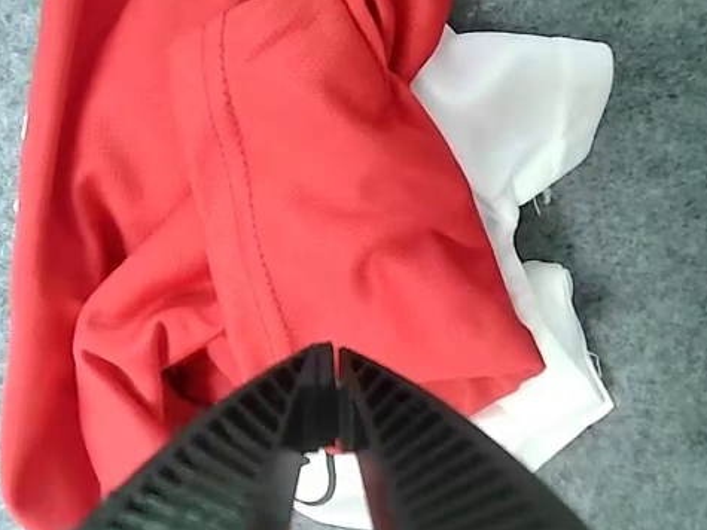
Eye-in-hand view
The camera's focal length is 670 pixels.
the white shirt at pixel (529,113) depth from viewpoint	20.3 centimeters
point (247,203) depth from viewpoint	17.9 centimeters
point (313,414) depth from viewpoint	12.0 centimeters
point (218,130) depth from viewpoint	17.3 centimeters
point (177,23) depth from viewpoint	18.6 centimeters
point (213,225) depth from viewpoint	18.3 centimeters
